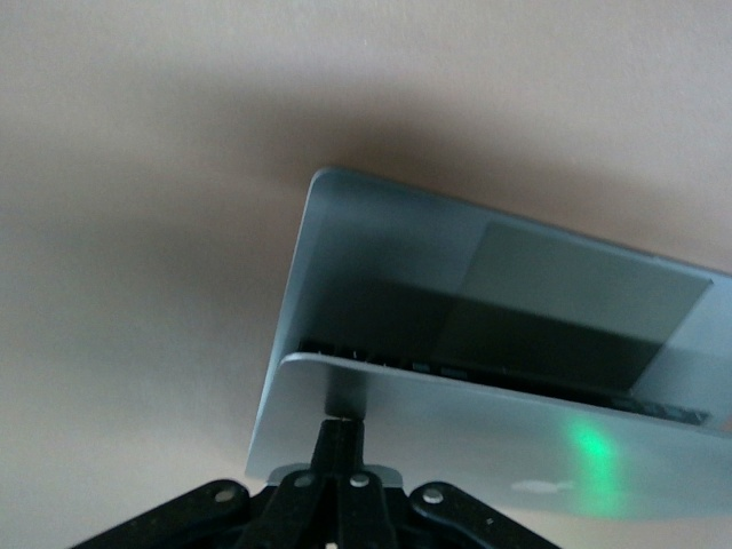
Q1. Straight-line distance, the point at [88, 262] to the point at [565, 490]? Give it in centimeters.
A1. 30.5 cm

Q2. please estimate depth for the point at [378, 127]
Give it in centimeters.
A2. 18.9 cm

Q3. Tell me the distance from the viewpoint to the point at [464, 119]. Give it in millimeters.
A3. 190 mm

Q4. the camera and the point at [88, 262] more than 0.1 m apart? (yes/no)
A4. yes

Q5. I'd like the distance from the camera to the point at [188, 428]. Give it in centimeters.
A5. 26.9 cm

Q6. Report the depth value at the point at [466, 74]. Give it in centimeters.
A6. 18.1 cm

